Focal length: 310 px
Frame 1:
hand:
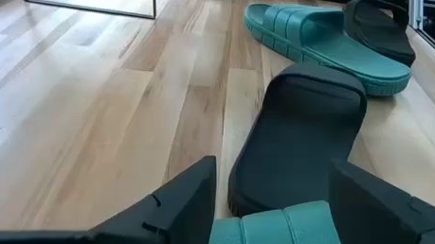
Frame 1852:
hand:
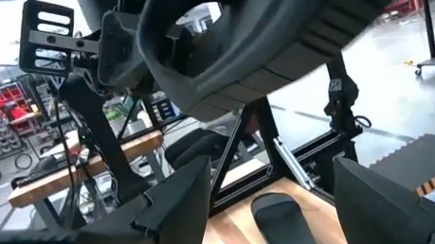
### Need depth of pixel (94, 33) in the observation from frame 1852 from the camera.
Estimated at 263 millimetres.

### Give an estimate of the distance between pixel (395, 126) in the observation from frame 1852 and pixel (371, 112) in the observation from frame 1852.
I get 465 millimetres.

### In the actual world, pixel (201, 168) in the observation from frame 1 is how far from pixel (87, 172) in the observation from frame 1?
About 190 millimetres.

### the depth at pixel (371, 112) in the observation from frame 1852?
3147 millimetres or so.

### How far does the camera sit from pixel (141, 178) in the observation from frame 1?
I'd say 255 millimetres.

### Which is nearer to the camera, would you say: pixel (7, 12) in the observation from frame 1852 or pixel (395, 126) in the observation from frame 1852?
Pixel (395, 126) in the observation from frame 1852 is in front.

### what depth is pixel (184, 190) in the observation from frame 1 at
Somewhere near 78 millimetres.

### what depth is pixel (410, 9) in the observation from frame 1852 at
Approximately 5109 millimetres.

